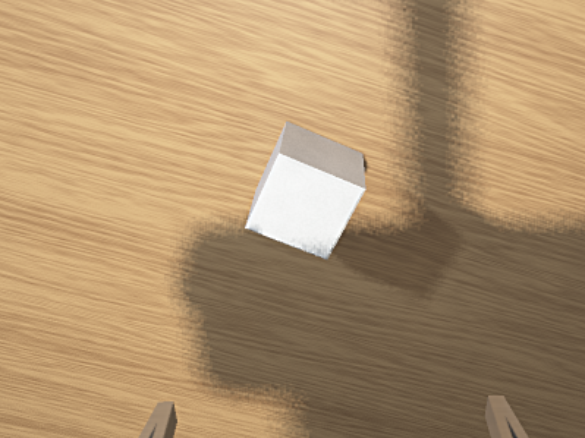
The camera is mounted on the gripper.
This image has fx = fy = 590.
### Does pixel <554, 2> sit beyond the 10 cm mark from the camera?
Yes.

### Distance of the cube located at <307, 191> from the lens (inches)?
The depth is 7.8 in.

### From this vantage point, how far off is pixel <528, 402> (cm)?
Depth: 28.5 cm.

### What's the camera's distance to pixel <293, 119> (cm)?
The camera is 22.0 cm from pixel <293, 119>.

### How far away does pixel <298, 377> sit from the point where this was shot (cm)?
Roughly 28.7 cm from the viewpoint.

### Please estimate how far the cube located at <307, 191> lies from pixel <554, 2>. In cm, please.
10.7 cm

